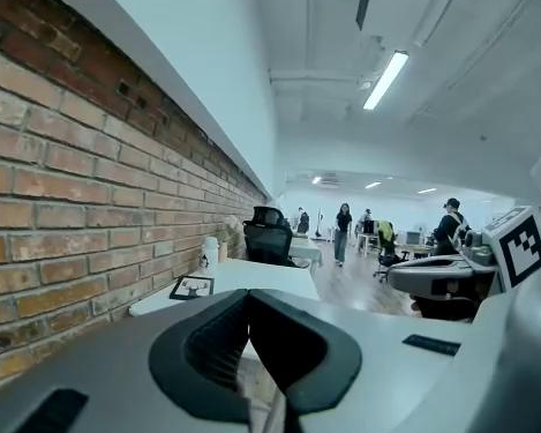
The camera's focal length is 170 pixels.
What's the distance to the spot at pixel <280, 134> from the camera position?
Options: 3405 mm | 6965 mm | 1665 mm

3405 mm

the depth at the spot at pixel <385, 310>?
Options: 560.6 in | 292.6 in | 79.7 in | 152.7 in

79.7 in

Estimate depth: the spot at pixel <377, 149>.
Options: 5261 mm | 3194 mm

3194 mm

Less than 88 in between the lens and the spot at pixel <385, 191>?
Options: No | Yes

No

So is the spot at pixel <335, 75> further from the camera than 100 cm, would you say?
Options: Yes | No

Yes

